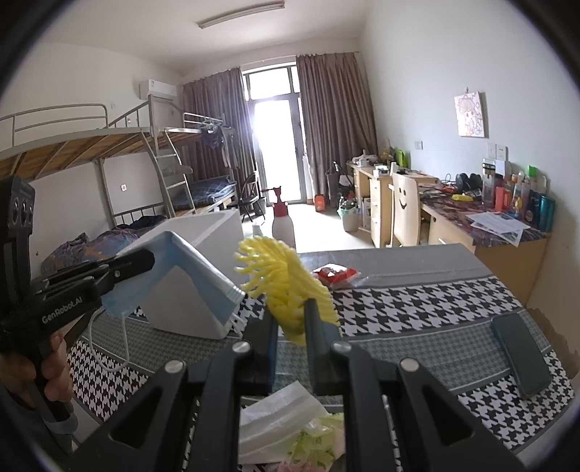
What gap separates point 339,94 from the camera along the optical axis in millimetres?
2952

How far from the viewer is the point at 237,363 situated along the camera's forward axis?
0.07 m

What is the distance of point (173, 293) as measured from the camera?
0.941 ft

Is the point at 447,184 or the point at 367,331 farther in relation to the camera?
the point at 447,184

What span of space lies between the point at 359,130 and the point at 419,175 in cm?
197.3

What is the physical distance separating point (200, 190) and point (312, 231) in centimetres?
195.6

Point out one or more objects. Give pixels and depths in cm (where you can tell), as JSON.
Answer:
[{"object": "dark phone", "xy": [520, 354]}, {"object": "yellow foam net", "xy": [290, 287]}, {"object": "desk", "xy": [417, 301], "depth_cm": 33.7}, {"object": "red packet", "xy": [335, 273], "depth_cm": 41.4}]

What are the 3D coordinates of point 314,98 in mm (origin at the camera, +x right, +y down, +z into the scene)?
(393, -2439, 3029)

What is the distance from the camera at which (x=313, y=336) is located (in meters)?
0.09

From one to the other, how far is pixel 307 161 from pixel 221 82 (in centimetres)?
217.4

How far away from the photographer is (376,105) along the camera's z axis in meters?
2.73

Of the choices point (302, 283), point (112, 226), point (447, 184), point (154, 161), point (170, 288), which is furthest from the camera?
point (112, 226)

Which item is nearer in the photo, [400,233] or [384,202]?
[400,233]

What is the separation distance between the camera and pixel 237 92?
3.07 m

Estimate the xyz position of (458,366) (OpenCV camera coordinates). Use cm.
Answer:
(22.4, 15.8, 19.9)

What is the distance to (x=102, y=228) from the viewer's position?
1.88m

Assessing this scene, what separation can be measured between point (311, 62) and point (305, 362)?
4089mm

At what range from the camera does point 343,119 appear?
10.271ft
